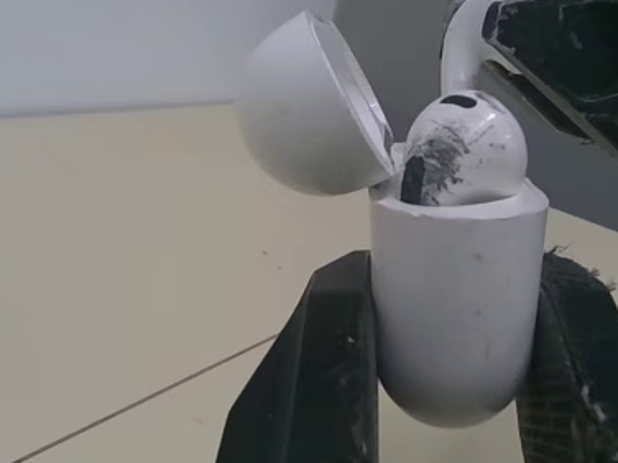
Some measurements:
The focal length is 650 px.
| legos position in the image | Not in view |
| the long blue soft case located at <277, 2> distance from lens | No long blue soft case visible |
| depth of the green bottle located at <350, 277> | Green bottle not visible |
| the earbud case located at <457, 301> camera distance | 7 centimeters |
| the point at <401, 316> depth value | 7 centimeters |
| 3D dist the point at <344, 104> to the point at <415, 357> | 3 centimeters |
